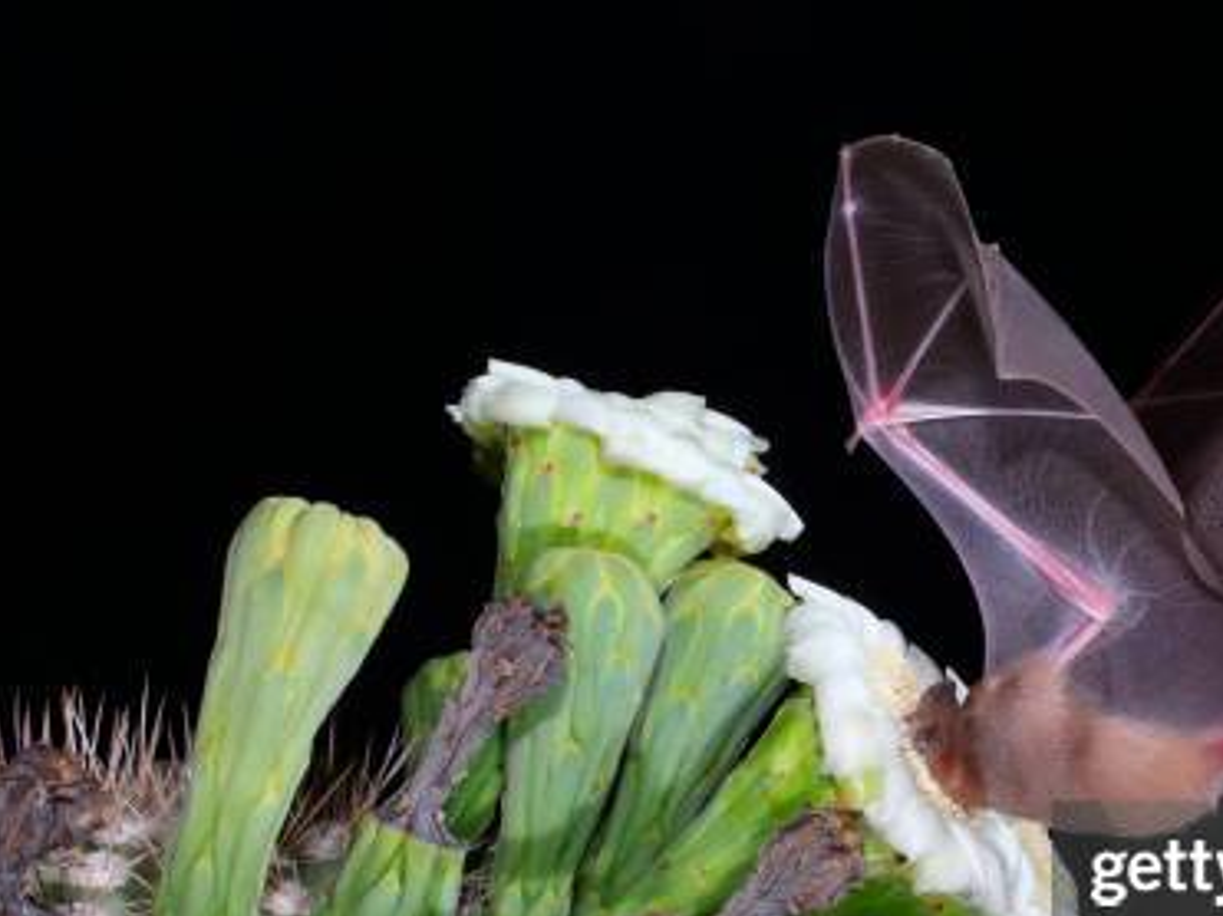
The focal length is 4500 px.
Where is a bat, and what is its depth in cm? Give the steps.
Position in the image: (1122, 486)
Edge pixels: (931, 149), (1168, 828)
Apparent size = √((1168 − 931)² + (828 − 149)²) = 719 px
True size ≈ 14.6 cm
Depth = focal length × true size ÷ apparent size = 4500 × 14.6 ÷ 719 = 91.4 cm
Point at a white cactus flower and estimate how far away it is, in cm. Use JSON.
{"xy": [911, 792], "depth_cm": 85.8}
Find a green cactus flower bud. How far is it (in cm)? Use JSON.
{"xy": [255, 749], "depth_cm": 85.1}
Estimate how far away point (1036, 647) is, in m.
0.907
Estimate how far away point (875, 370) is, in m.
0.929
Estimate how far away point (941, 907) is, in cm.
87.1
